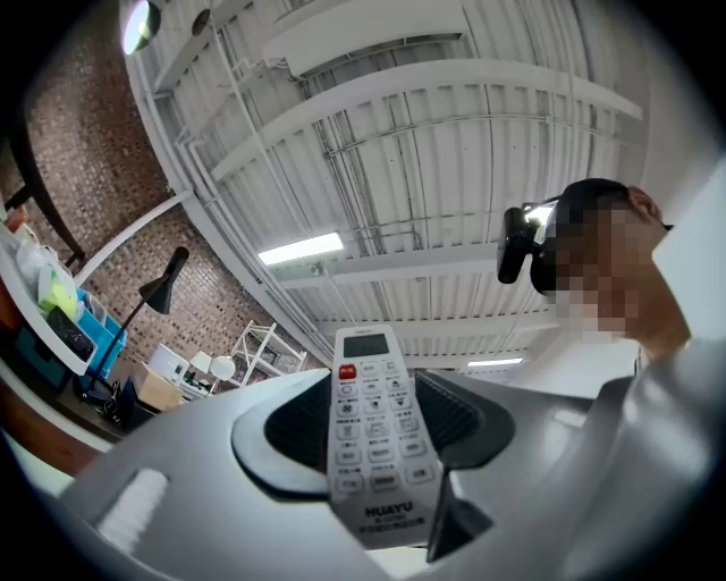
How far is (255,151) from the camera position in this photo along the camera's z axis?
55.00 inches

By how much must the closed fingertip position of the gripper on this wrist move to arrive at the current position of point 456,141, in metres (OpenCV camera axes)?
(0.854, -1.456, 1.139)

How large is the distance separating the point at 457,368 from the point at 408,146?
16.118 ft

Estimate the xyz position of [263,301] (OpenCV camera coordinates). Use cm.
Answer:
(-186.5, 26.8, 282.4)

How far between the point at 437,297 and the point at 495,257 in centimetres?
119.8

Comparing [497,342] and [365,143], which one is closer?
[365,143]

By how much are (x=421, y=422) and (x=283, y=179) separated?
247.0 centimetres

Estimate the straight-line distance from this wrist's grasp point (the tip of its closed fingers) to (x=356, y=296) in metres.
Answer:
3.012

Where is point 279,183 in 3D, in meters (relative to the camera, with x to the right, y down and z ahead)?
(-0.882, -1.043, 1.471)

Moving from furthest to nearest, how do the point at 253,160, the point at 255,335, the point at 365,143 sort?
the point at 255,335 > the point at 253,160 > the point at 365,143

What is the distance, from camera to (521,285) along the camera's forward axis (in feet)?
7.255

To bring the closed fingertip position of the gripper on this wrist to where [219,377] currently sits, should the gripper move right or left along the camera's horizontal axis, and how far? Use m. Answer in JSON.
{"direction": "left", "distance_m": 0.792}

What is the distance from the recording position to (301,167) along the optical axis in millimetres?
1687

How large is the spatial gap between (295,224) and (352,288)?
1400 millimetres

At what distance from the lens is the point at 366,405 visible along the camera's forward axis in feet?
0.268

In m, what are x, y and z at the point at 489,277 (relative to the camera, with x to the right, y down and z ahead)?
(1.825, -0.135, 2.250)

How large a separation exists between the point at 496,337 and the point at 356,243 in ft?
11.858

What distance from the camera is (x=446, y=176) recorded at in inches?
59.85

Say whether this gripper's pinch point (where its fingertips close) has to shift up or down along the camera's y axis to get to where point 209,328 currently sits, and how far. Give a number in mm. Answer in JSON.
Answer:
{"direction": "down", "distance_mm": 540}

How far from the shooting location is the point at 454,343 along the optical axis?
364.6cm

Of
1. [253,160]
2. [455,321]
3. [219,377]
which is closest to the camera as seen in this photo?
[219,377]

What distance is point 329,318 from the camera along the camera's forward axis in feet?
12.570

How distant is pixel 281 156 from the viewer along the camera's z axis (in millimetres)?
1599

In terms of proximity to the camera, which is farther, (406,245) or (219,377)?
(406,245)

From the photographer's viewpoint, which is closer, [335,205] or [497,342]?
[335,205]

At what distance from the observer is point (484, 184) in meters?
1.463

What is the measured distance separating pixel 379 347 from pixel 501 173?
87.55 inches
